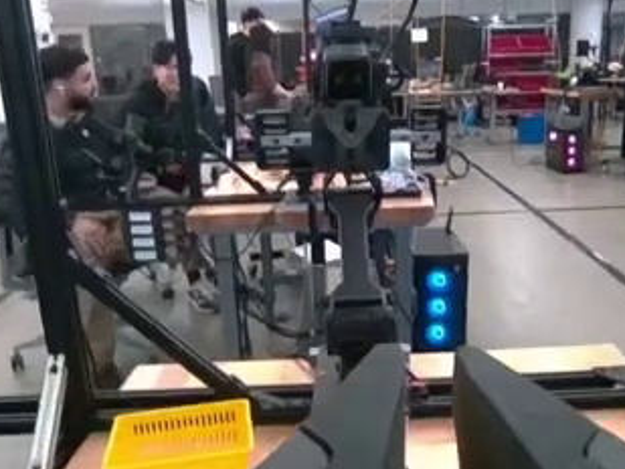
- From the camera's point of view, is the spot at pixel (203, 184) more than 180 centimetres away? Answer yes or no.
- Yes.
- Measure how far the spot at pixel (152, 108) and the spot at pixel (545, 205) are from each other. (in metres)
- About 3.494 metres.
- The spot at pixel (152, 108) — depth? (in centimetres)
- About 257.9 centimetres.
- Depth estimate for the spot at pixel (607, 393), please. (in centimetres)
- About 81.9 centimetres.
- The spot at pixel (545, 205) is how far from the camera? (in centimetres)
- About 506.8 centimetres.
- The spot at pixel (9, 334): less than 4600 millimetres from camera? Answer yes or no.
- Yes.
